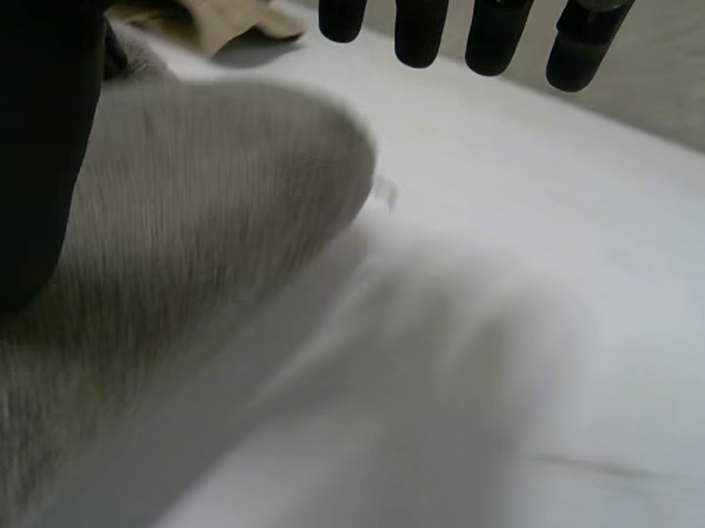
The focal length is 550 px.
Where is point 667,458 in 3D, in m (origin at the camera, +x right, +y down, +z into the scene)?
(0.107, 0.066, 0.192)

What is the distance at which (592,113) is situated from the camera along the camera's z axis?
0.62 m

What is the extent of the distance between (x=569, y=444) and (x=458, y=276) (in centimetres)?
9.3

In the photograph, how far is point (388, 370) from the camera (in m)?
0.20

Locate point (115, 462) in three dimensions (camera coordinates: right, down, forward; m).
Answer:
(-0.064, 0.054, 0.143)

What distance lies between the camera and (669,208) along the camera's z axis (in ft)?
1.31

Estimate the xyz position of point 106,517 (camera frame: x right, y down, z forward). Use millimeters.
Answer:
(-61, 63, 131)

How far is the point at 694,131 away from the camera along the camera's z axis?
570 mm

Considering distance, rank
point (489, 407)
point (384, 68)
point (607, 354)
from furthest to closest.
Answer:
point (384, 68) > point (607, 354) > point (489, 407)

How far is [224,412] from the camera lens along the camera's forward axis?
0.539ft

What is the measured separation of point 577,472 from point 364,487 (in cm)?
7.2

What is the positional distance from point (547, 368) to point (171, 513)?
0.15 meters

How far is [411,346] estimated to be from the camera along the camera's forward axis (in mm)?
210

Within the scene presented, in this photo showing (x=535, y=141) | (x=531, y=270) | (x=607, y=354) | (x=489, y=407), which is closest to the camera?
(x=489, y=407)

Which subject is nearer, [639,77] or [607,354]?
[607,354]

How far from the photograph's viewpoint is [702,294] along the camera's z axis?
0.975 feet

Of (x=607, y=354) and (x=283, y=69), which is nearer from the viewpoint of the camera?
(x=607, y=354)

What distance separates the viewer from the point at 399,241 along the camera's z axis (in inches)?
10.70

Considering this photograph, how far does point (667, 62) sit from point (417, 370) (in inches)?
20.79

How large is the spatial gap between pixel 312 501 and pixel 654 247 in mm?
277

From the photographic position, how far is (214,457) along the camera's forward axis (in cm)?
15.1

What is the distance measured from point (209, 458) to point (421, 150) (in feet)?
0.93
